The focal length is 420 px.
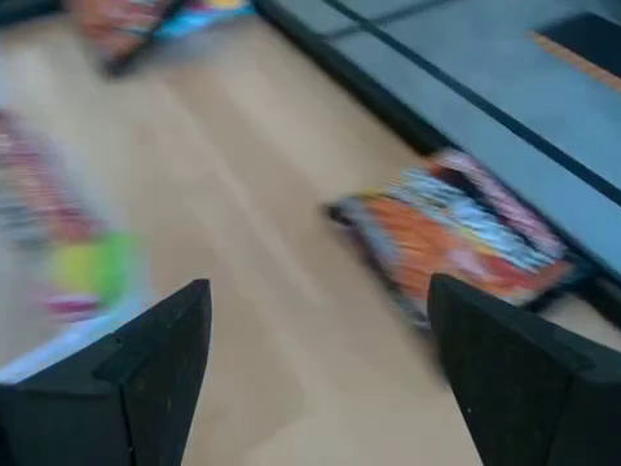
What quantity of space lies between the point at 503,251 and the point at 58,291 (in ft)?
0.83

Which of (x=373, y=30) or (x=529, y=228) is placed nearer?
(x=529, y=228)

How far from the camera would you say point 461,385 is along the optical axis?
0.09 m

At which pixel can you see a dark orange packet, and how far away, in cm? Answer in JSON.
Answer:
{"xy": [470, 240], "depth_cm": 28.0}

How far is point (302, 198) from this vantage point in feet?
1.10

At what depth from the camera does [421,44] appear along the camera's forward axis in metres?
2.17

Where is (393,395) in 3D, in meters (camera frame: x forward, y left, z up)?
(0.253, -0.049, -0.096)

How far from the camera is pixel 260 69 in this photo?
17.08 inches

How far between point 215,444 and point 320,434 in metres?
0.06

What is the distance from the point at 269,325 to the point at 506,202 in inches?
7.06

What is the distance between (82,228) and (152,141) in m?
0.21

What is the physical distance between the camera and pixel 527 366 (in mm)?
72

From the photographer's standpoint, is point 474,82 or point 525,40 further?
point 525,40

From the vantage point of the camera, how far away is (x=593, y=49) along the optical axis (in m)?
2.17

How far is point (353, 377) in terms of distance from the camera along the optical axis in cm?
25.7

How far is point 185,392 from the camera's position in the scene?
84 mm

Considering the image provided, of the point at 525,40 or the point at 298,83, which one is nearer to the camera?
the point at 298,83

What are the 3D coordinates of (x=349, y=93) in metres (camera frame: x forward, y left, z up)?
(0.414, -0.037, 0.136)
